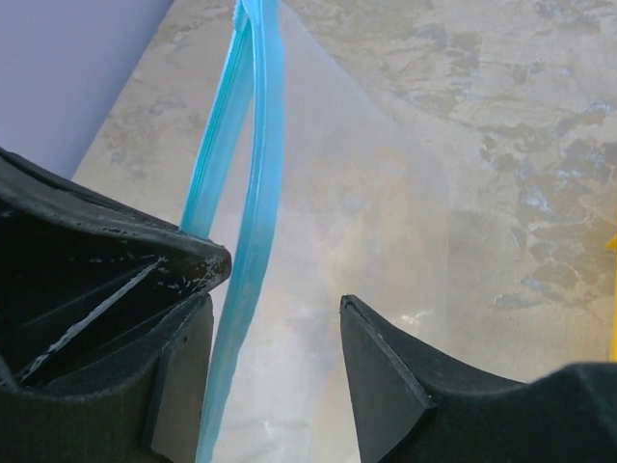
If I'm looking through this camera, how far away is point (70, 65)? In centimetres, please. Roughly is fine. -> 53cm
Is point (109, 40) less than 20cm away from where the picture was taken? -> no
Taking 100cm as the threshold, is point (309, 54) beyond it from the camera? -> no
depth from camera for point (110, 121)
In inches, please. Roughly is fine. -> 22in
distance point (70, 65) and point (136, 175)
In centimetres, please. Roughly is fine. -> 18cm
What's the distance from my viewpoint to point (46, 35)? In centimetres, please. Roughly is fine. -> 49cm
